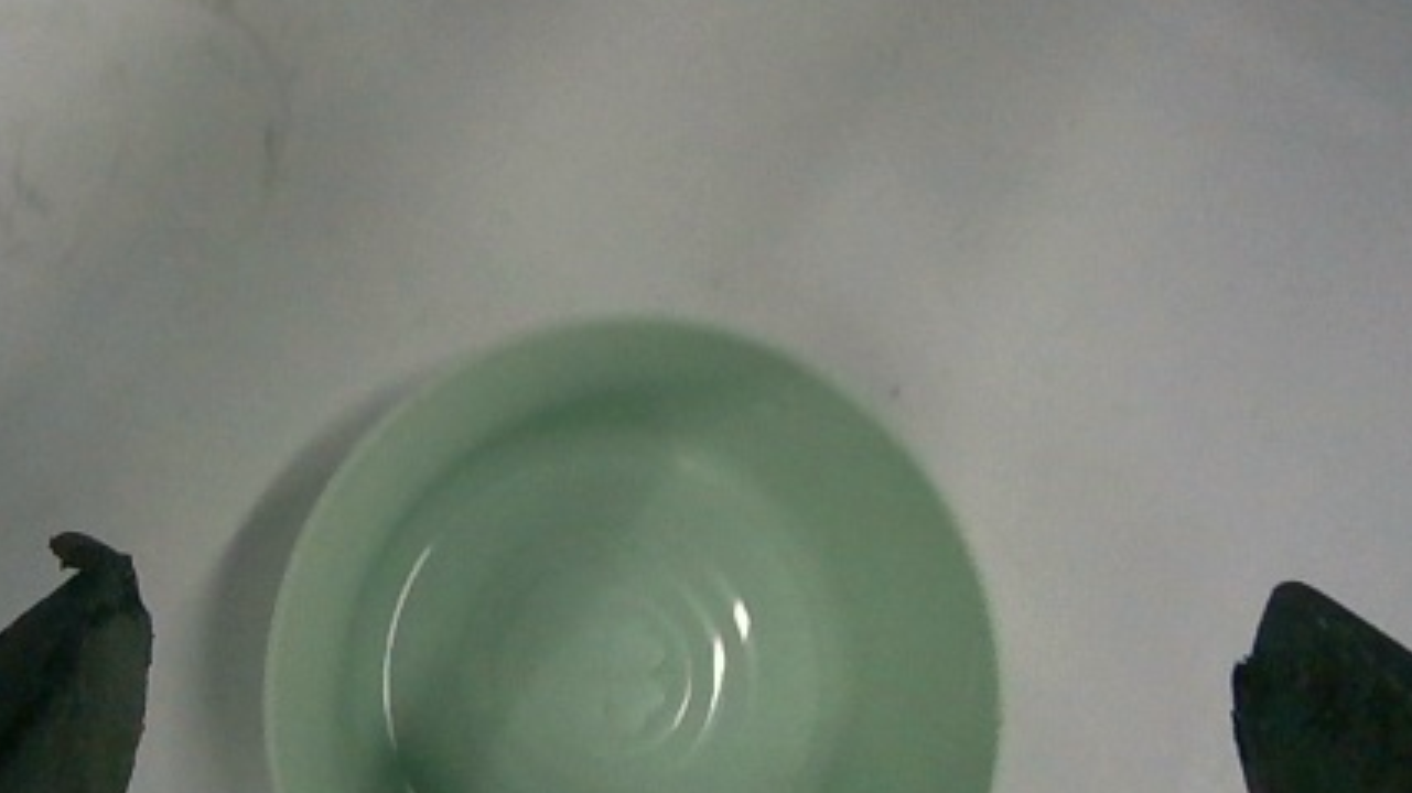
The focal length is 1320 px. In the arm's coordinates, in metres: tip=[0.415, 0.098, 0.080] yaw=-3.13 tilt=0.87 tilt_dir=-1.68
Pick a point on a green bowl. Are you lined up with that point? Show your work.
Green bowl: pixel (629, 688)
Where the gripper would land, going straight down: (515, 700)
Offset right in the image ≈ 0.022 m
Offset up in the image ≈ 0.003 m
Image right, in the arm's axes = (cos(yaw), sin(yaw)) = (cos(-3.13), sin(-3.13)) = (-1.000, -0.012)
Image up, in the arm's axes = (-sin(yaw), cos(yaw)) = (0.012, -1.000)
Move = offset right · image right + offset up · image up = 0.022 · (-1.000, -0.012) + 0.003 · (0.012, -1.000) = (-0.022, -0.003) m
Target = tip + move = (0.415, 0.098) + (-0.022, -0.003) = (0.393, 0.095) m
Length of the move = √((-0.022)² + (-0.003)²) = 0.022 m
Lined up (within 0.02 m)? 0.022 ≥ 0.02, so no
